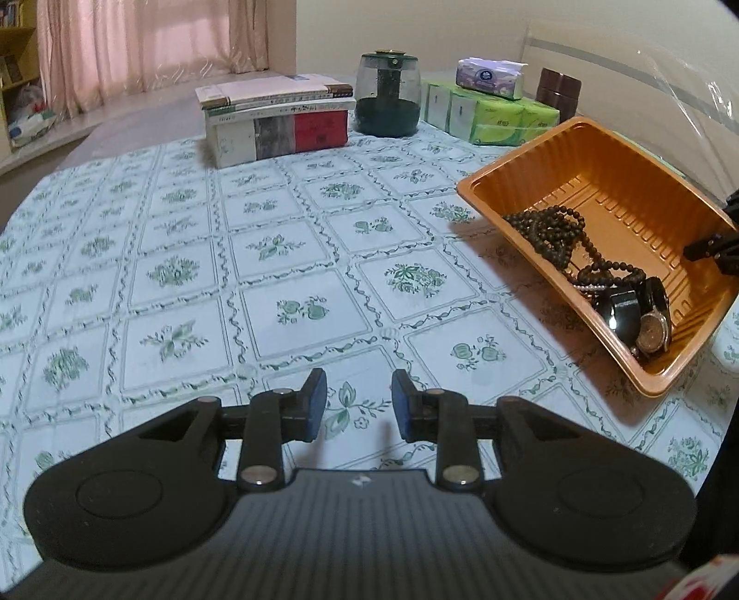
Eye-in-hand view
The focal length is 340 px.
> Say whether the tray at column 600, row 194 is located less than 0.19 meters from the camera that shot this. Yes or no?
no
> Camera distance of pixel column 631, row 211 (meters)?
0.275
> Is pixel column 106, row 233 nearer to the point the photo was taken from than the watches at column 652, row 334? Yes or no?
no
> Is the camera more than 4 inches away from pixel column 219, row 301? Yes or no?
yes
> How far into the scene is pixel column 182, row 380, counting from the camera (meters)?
0.196
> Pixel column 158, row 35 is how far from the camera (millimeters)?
1231
